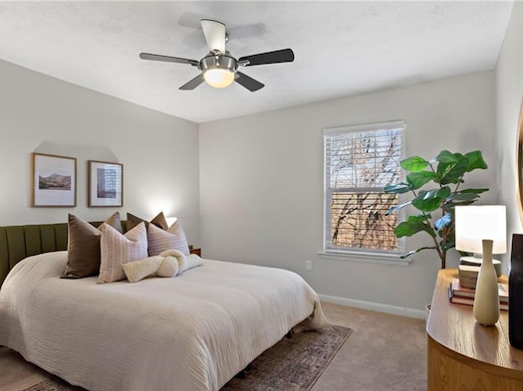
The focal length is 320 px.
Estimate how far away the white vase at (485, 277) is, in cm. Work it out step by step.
Endpoints: (486, 239), (486, 326)
Physical size ~ 34.0 cm
Size in pixels = 326 - 239 = 87 px
Depth = focal length * physical size / size in pixels = 320 * 34.0 / 87 = 125.1 cm
